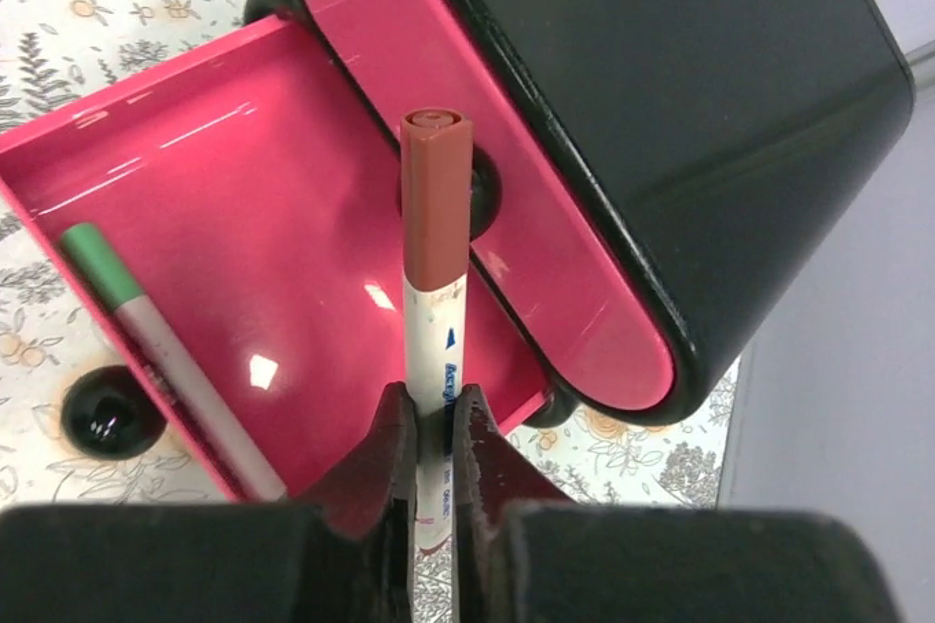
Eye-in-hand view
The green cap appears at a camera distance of 18.2 centimetres.
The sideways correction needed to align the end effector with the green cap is 10.8 centimetres left.
